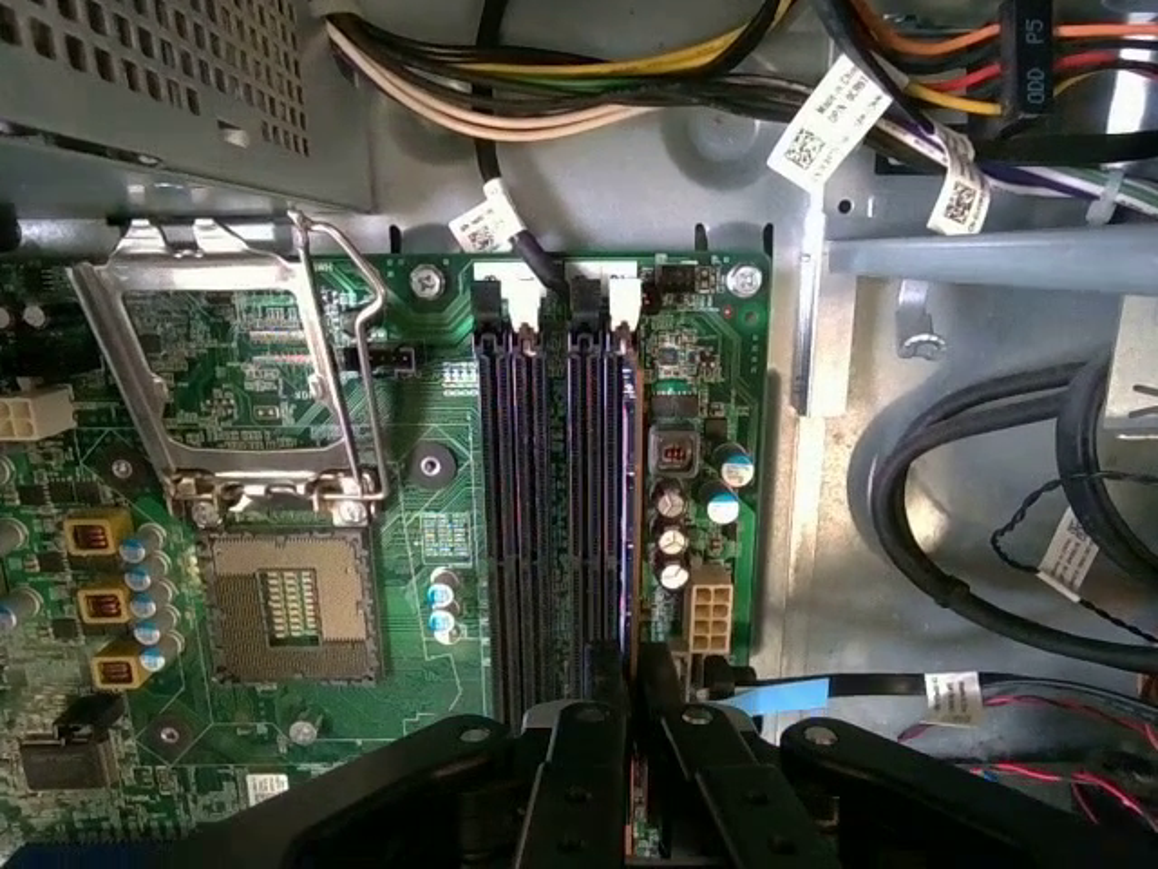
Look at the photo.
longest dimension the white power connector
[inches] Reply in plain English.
The length of the white power connector is about 0.9 inches.
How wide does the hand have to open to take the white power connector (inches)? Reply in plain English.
A grasp on the white power connector requires a jaw opening of about 0.5 inches.
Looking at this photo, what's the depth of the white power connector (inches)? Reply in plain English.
In camera coordinates, the white power connector has a depth of 6.9 inches.
